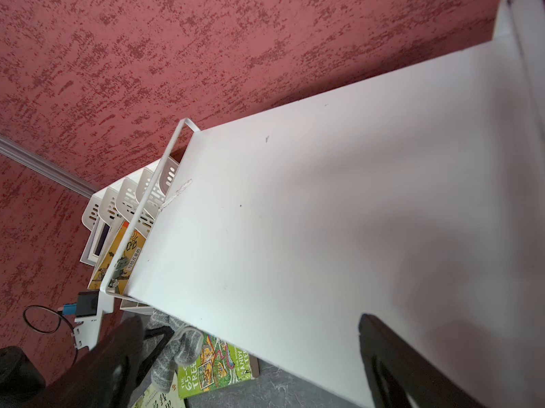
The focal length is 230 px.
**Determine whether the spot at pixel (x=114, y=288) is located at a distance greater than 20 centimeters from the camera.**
yep

